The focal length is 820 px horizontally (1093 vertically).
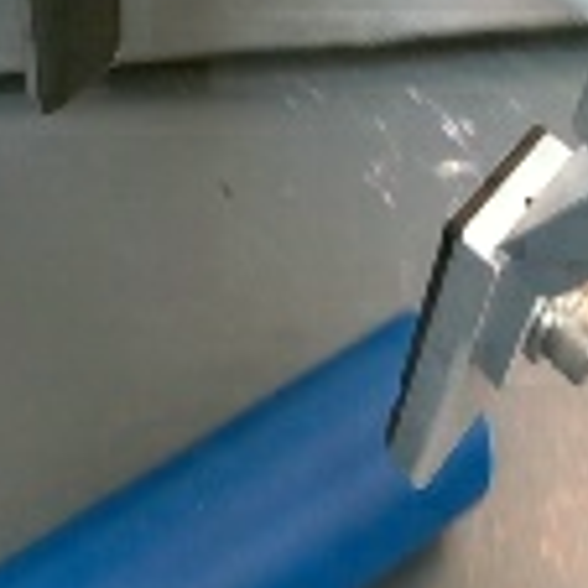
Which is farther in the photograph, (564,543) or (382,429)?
(564,543)

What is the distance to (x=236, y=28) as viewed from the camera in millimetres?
291

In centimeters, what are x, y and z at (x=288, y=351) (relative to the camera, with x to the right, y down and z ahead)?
(-0.2, 1.3, 23.8)

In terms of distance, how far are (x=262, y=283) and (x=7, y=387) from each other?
3.12 inches

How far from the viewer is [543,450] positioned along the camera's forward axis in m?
0.229

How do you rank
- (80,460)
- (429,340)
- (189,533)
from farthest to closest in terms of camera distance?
1. (80,460)
2. (189,533)
3. (429,340)

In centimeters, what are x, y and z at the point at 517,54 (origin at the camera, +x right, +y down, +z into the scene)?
(7.9, -6.4, 31.3)

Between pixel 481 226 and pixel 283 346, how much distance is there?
12.8cm

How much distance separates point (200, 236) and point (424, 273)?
69 mm

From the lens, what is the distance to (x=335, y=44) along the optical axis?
297mm

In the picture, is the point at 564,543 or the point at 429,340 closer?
the point at 429,340

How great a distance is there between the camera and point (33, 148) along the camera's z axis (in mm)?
272

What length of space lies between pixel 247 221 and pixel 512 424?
92mm

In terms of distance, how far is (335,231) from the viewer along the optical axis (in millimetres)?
263

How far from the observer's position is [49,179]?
0.265 metres

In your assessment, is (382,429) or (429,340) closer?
(429,340)

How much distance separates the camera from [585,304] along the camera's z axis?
0.389ft

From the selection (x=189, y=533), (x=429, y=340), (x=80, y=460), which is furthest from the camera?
(x=80, y=460)

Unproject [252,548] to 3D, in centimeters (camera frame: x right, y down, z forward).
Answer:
(-0.9, 3.9, 16.5)

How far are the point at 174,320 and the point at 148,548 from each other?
0.086 m

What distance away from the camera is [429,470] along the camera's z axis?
0.463 ft

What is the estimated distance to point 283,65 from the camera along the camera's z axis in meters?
0.301

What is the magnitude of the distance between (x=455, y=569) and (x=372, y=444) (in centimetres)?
4.7
